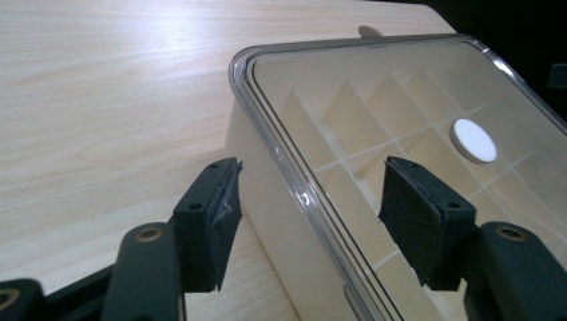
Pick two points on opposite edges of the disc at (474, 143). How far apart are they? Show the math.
True size ≈ 3.6 cm
Edges: (454, 122), (492, 161)
Size in pixels = √((492 - 454)² + (161 - 122)²) = 54 px
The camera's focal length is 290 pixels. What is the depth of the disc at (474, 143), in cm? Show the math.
Depth = focal length · true size / size in pixels = 290 · 3.6 / 54 = 19.3 cm
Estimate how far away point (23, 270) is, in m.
0.14
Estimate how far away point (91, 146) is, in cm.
18.7
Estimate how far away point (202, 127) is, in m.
0.23
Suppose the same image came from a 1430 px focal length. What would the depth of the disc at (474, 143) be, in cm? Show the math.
Depth = focal length · true size / size in pixels = 1430 · 3.6 / 54 = 95.3 cm
